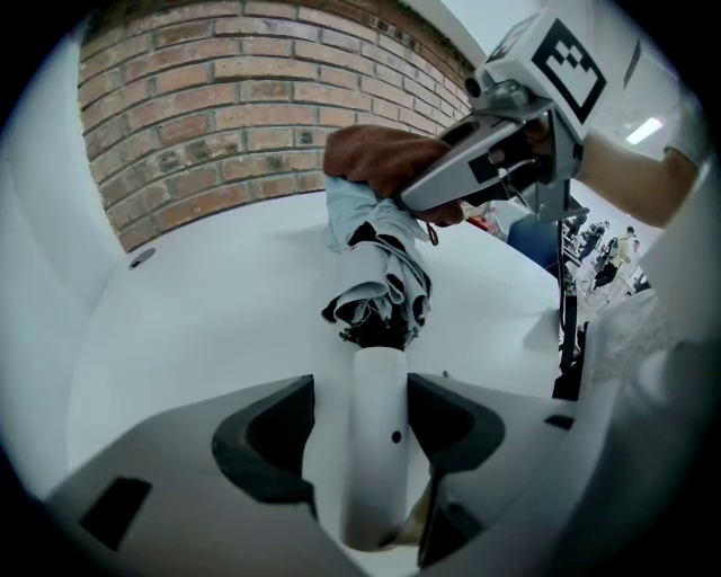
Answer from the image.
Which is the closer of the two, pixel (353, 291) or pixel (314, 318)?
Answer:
pixel (353, 291)
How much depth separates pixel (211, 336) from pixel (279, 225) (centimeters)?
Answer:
15.9
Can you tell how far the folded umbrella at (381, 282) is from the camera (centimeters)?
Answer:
10.8
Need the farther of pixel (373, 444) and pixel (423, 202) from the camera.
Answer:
pixel (423, 202)
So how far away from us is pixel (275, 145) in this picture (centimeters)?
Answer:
31.9
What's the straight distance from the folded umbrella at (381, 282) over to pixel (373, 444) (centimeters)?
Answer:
9.6
